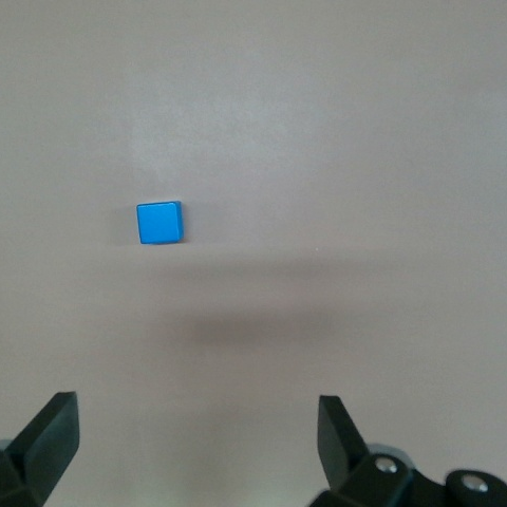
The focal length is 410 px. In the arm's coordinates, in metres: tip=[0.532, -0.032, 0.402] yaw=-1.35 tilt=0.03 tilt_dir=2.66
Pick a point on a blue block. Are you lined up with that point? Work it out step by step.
Blue block: pixel (158, 219)
Going straight down, the gripper lands at: (223, 257)
Error right in the image ≈ -0.079 m
Error up in the image ≈ 0.057 m
Image right, in the arm's axes = (cos(yaw), sin(yaw)) = (cos(-1.35), sin(-1.35)) = (0.219, -0.976)
Image up, in the arm's axes = (-sin(yaw), cos(yaw)) = (0.976, 0.219)
Move = error right × image right + error up × image up = -0.079 × (0.219, -0.976) + 0.057 × (0.976, 0.219) = (0.038, 0.090) m
New position = tip + move = (0.532, -0.032) + (0.038, 0.090) = (0.570, 0.058) m
Distance to move = √(0.038² + 0.090²) = 0.098 m
Lined up (within 0.02 m)? 0.098 ≥ 0.02, so no
